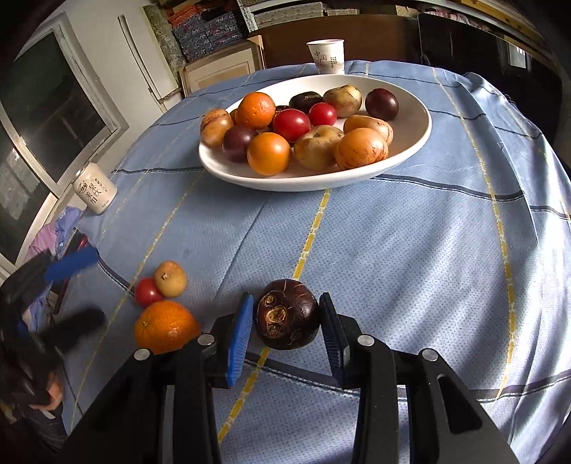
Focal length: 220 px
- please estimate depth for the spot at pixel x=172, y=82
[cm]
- 109.5 centimeters
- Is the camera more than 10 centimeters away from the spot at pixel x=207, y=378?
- nope
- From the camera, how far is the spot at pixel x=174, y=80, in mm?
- 1097 millimeters
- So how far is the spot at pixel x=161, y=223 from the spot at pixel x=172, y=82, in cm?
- 158.2 centimeters
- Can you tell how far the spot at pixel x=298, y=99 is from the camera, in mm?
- 235 millimeters
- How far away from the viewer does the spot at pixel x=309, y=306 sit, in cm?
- 10.9 centimeters
